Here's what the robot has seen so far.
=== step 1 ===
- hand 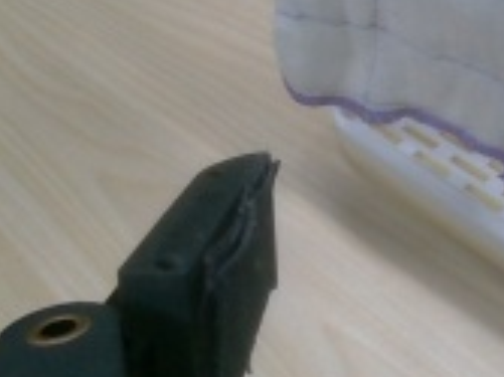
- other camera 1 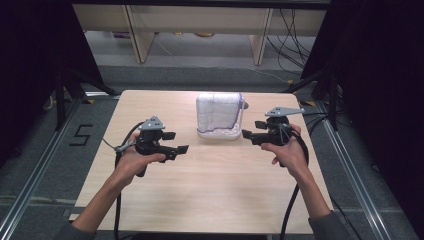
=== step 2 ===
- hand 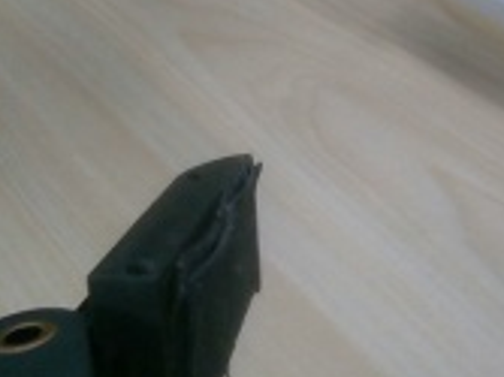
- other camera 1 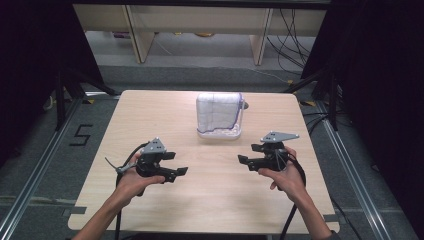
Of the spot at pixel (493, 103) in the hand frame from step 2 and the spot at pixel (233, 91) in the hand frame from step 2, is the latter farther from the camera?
yes
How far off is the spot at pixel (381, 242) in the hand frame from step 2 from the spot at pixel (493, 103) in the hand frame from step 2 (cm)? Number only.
7.8
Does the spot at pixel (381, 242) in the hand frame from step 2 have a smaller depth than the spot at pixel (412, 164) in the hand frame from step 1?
yes
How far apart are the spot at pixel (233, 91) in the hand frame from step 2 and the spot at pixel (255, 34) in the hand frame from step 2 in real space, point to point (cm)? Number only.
3.8
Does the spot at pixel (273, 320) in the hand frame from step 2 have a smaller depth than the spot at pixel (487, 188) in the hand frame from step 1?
yes
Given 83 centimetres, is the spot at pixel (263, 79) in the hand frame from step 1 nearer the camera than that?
yes
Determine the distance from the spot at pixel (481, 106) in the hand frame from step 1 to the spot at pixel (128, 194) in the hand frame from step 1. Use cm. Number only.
19.9
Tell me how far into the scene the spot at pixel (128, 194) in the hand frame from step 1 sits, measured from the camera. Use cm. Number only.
36.1
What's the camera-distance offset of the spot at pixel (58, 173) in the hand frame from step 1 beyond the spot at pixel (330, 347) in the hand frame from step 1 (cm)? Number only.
10.7
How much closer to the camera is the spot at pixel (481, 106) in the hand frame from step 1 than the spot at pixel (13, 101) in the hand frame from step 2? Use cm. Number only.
12.2
